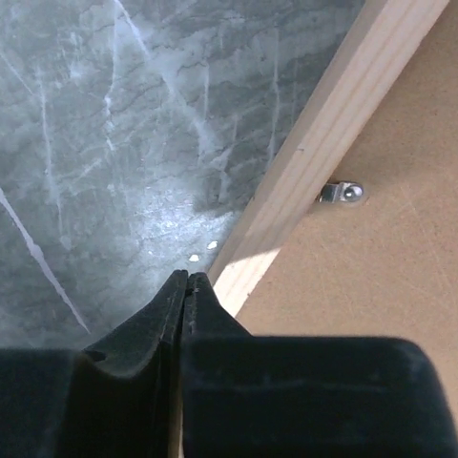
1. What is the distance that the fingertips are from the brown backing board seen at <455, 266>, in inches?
4.0 inches.
